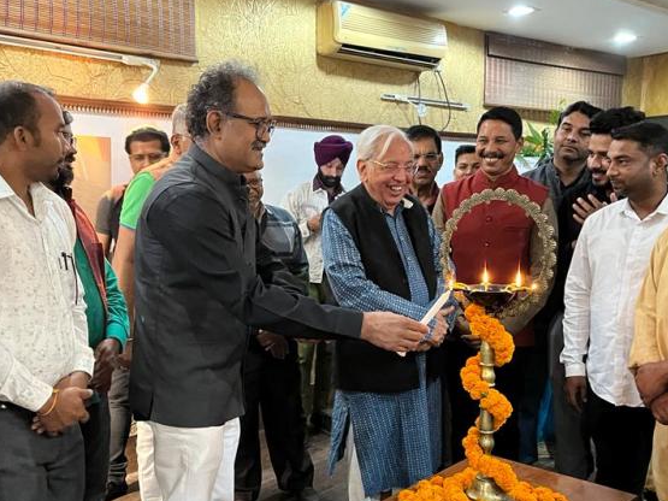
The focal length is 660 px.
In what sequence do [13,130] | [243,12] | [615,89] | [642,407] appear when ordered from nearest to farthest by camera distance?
[13,130] < [642,407] < [243,12] < [615,89]

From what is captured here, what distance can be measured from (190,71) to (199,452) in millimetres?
2897

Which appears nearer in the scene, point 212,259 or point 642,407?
point 212,259

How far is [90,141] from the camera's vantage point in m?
3.67

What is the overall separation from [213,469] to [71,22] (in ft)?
8.99

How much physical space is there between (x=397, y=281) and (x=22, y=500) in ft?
4.40

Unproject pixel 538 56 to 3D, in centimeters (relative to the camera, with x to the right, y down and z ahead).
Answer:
(195, -184, 646)

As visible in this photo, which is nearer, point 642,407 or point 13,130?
point 13,130

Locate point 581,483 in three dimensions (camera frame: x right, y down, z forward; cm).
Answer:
(70, 66, 185)

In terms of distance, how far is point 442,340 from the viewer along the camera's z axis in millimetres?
2172

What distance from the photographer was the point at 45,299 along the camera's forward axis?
5.16 feet

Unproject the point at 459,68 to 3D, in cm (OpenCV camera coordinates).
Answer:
(109, -158, 589)

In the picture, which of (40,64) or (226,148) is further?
(40,64)

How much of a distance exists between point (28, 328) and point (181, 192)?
0.50 metres

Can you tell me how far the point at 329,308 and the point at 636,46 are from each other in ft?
20.8

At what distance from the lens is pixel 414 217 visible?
246 centimetres

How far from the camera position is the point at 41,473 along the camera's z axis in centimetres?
157

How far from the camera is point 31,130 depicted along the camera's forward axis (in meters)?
1.60

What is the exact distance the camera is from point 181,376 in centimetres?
173

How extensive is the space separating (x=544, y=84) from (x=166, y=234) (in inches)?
222

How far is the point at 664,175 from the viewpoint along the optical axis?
2.42 metres

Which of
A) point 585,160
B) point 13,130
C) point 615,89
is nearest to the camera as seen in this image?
point 13,130

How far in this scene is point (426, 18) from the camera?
551cm
